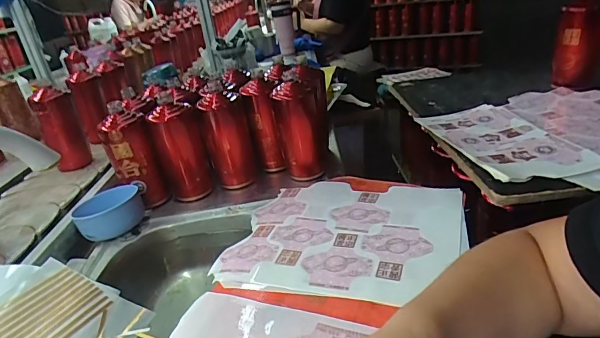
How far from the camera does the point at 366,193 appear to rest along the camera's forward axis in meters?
0.641

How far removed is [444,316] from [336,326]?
208 millimetres

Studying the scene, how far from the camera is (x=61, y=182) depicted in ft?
2.576

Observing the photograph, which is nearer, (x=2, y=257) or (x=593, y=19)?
(x=2, y=257)

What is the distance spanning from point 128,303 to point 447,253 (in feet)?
1.439

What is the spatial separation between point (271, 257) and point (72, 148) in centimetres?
52.8

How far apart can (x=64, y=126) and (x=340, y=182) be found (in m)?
0.543

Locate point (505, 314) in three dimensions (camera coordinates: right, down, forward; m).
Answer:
(0.141, 0.099, 0.270)

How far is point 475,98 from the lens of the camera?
817 millimetres

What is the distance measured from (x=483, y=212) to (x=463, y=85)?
1.155 feet

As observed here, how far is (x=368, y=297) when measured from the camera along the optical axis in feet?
1.469

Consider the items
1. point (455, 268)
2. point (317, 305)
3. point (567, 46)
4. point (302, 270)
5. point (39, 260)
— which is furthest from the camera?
point (567, 46)

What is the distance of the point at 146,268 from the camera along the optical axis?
0.648 m

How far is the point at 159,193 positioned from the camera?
0.717 meters

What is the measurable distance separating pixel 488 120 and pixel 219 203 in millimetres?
496

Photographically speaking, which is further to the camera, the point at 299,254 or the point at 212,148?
the point at 212,148

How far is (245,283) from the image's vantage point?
1.631 feet

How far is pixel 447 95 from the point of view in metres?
0.837

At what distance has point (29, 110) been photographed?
0.885 metres

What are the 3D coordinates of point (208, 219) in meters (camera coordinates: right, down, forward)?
(-0.155, 0.086, 0.673)

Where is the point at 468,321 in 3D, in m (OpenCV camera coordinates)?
(0.106, 0.095, 0.248)

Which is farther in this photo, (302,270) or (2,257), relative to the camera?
(2,257)

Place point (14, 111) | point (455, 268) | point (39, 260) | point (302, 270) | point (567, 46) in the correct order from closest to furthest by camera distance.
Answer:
point (455, 268)
point (302, 270)
point (39, 260)
point (567, 46)
point (14, 111)
